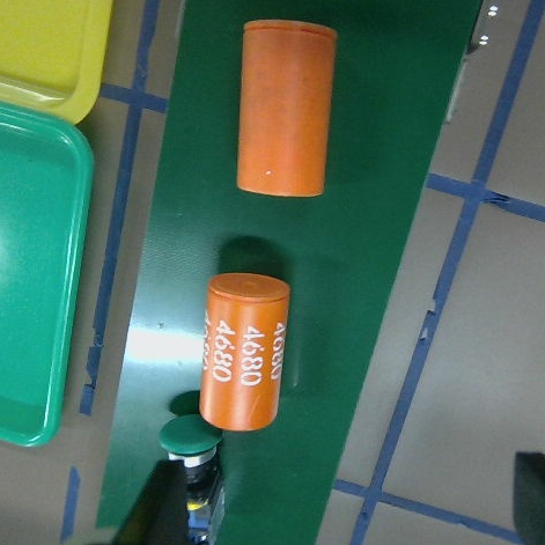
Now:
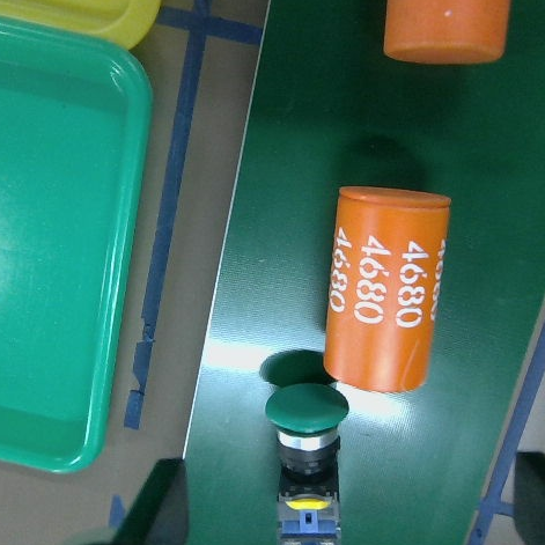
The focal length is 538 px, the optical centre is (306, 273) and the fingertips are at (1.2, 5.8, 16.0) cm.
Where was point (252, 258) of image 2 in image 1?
[155, 310]
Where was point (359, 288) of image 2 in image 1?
[215, 356]
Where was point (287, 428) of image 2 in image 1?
[172, 451]
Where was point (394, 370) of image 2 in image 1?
[242, 415]
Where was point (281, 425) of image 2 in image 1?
[168, 448]
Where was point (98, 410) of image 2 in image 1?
[54, 400]
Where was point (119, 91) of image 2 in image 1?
[69, 154]
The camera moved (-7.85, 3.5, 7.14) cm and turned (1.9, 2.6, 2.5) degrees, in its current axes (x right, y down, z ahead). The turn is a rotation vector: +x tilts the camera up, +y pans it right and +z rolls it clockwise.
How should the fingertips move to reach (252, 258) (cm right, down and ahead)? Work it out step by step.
In image 1: (155, 310)
Lens distortion: small
Without the rotation = (155, 310) rotated by (-1.9, -2.6, -2.5) degrees = (130, 336)
Shift in x = 130 - 252 = -122 px
Pixels from centre = 130 - 306 = -176 px
Depth = (focal length · move right - pixels from centre · move ahead) / shift = (538 · (-7.85) - (-176) · 7.14) / (-122) = (-4223.3 - (-1256.64)) / (-122) = -2966.66 / (-122) = 24.3 cm
Right of the camera = (x - centre x) · depth / focal length = (252 - 306) · 24.3 / 538 = -2.4 cm
Down from the camera = (y - centre y) · depth / focal length = (258 - 273) · 24.3 / 538 = -0.7 cm
Offset = (right, down, depth) - fingertips = (-2.4, -0.7, 24.3) - (1.2, 5.8, 16.0) = (-3.6, -6.5, 8.3) cm
Would closing now pinch that exact spot? no
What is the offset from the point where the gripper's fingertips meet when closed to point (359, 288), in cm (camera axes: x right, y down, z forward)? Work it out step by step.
In image 1: (215, 356)
Lens distortion: small
Without the rotation = (215, 356) rotated by (-1.9, -2.6, -2.5) degrees = (193, 380)
Shift in x = 193 - 359 = -166 px
Pixels from centre = 193 - 306 = -113 px
Depth = (focal length · move right - pixels from centre · move ahead) / shift = (538 · (-7.85) - (-113) · 7.14) / (-166) = (-4223.3 - (-806.82)) / (-166) = -3416.48 / (-166) = 20.6 cm
Right of the camera = (x - centre x) · depth / focal length = (359 - 306) · 20.6 / 538 = 2.0 cm
Down from the camera = (y - centre y) · depth / focal length = (288 - 273) · 20.6 / 538 = 0.6 cm
Offset = (right, down, depth) - fingertips = (2.0, 0.6, 20.6) - (1.2, 5.8, 16.0) = (0.8, -5.2, 4.6) cm
Would closing now pinch that exact spot? no
